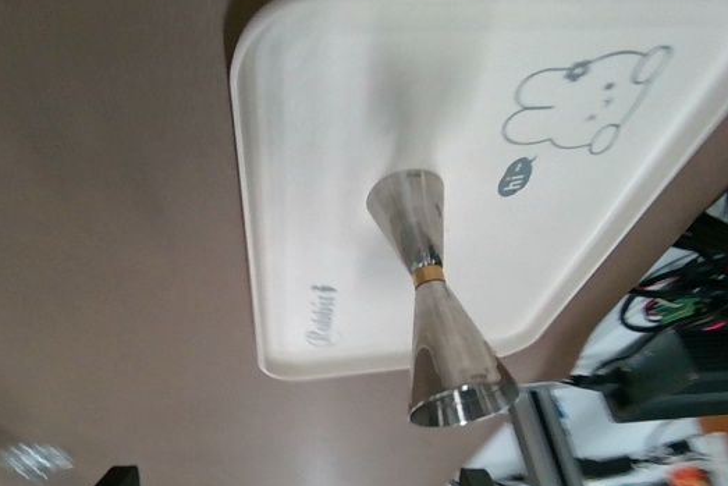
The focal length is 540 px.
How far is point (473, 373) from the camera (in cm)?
20.7
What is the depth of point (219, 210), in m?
0.273
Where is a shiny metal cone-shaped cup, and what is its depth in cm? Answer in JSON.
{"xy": [462, 383], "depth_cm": 20.5}
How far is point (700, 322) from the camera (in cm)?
43.4
